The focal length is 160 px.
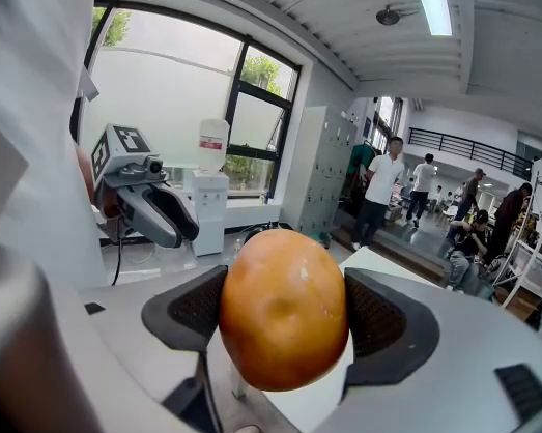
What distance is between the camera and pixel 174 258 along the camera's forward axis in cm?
155.1

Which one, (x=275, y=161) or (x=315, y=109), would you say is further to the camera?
(x=275, y=161)

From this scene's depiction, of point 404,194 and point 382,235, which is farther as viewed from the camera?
point 404,194

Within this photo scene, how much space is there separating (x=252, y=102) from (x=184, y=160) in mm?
1210

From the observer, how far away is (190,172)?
189.1 centimetres

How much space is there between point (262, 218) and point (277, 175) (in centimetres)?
76.3

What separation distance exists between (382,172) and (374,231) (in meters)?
0.873

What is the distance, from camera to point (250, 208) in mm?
2248

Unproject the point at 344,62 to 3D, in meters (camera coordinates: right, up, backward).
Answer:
(1.193, 2.537, -1.704)

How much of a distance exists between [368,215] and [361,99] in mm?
2629

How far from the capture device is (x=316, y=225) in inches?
101.29

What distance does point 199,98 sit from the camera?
150.8 centimetres

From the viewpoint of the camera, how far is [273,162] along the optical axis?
8.271 feet

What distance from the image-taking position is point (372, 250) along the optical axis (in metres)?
2.310

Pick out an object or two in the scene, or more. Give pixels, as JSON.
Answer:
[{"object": "food", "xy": [284, 307]}]

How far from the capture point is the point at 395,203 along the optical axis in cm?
287.6

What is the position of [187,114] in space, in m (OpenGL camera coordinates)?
(-1.030, 1.176, -1.531)
